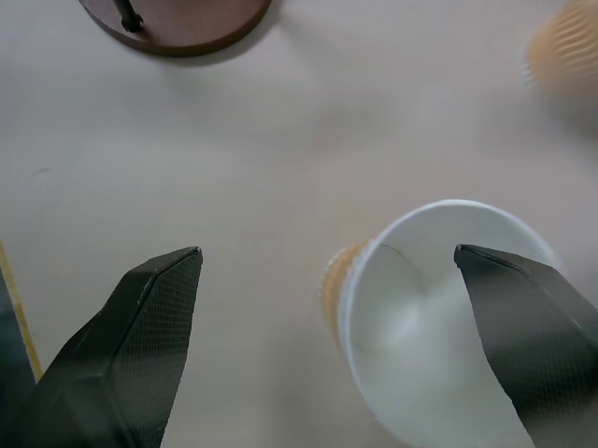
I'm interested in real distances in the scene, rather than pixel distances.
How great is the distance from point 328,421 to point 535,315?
0.416ft

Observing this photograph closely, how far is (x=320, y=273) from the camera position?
187 mm

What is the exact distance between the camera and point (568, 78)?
19.1 centimetres

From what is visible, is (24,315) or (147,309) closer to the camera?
(147,309)

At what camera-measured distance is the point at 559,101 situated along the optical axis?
223mm

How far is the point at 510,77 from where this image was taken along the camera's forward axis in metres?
0.220

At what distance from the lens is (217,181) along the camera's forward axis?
18.7 cm

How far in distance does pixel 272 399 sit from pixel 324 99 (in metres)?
0.154

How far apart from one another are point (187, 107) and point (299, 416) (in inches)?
6.33

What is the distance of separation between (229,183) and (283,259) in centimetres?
4.8

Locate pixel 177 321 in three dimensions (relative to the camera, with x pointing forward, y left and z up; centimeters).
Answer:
(8.4, 2.6, -2.2)

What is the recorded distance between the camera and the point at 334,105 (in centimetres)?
20.1

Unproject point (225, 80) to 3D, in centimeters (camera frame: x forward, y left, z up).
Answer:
(19.4, 3.6, 7.6)

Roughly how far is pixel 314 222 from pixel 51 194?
128 mm

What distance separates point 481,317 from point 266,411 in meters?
0.115

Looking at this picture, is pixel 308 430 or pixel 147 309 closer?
pixel 147 309

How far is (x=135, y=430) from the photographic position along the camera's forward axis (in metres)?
0.062

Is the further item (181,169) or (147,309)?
(181,169)

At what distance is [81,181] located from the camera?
17.8cm

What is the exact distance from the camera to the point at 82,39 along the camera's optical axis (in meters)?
0.184

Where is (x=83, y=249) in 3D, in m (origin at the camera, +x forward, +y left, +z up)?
(0.175, 0.101, -0.012)
